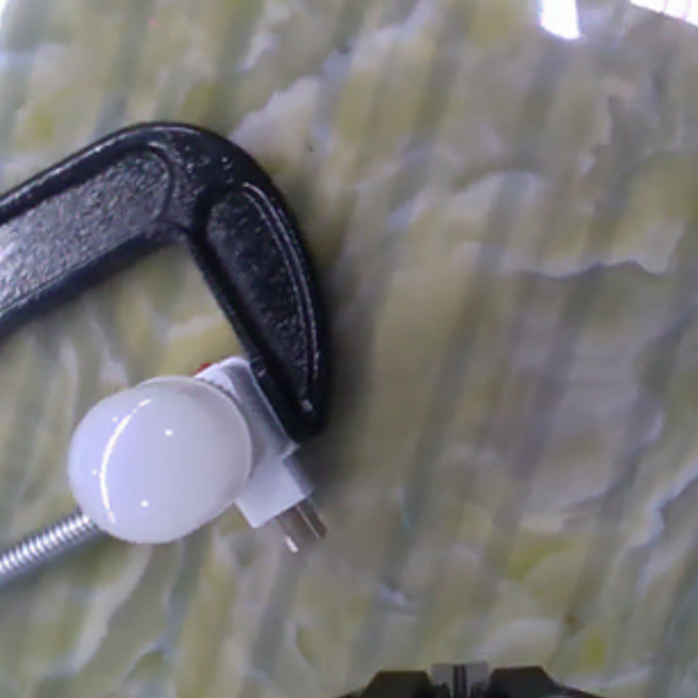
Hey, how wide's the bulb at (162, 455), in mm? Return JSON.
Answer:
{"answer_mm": 55}
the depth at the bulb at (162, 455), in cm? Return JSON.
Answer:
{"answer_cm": 31.2}
